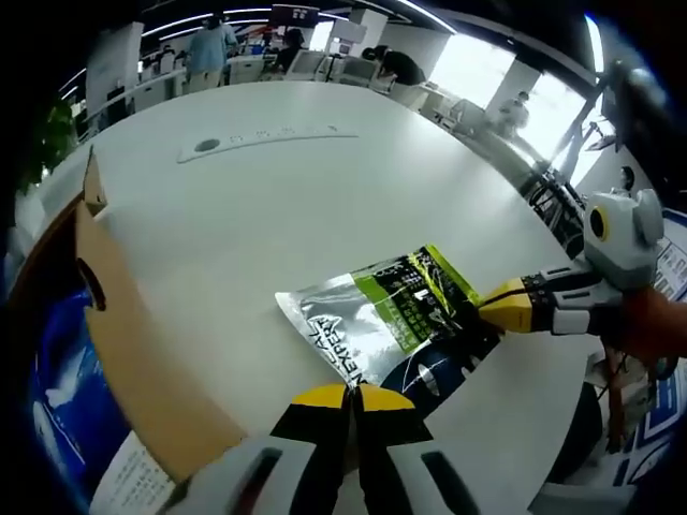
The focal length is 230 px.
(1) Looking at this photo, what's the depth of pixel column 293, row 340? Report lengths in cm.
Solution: 14.1 centimetres
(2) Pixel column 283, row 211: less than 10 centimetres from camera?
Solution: no
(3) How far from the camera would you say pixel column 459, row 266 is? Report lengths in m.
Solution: 0.224 metres
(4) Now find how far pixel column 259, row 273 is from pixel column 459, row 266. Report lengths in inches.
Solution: 7.7 inches
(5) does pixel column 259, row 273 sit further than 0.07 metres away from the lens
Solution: yes
